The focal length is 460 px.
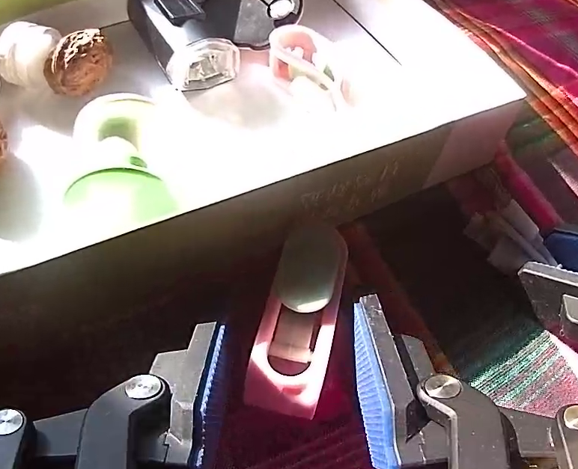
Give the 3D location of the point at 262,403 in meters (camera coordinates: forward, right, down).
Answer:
(0.105, -0.006, 0.041)

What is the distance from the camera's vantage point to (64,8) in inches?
6.92

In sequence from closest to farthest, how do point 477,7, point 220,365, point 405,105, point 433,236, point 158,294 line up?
point 220,365 < point 158,294 < point 433,236 < point 405,105 < point 477,7

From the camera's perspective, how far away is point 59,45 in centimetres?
15.3

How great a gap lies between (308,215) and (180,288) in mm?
43

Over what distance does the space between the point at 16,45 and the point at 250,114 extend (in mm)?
102

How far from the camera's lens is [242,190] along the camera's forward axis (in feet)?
0.351

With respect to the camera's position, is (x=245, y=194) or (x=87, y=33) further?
(x=87, y=33)

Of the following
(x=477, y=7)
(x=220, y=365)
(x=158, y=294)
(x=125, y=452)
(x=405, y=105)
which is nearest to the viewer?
(x=125, y=452)

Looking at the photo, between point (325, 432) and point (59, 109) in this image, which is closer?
point (325, 432)

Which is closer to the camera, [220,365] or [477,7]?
[220,365]

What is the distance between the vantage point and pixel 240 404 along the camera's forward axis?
0.385ft

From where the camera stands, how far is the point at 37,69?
6.14 inches

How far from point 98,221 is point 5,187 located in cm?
6.7

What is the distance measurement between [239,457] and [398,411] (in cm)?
5.1

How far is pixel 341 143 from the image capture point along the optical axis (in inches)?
6.52

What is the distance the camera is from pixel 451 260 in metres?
0.145

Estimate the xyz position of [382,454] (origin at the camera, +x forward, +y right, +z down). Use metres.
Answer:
(0.074, 0.016, 0.039)

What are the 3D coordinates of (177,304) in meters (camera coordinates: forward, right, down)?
(0.131, -0.032, 0.021)

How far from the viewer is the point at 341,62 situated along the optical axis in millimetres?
190

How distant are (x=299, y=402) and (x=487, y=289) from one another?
0.075 meters

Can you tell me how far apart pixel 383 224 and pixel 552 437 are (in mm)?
92

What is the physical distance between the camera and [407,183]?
14.4 centimetres
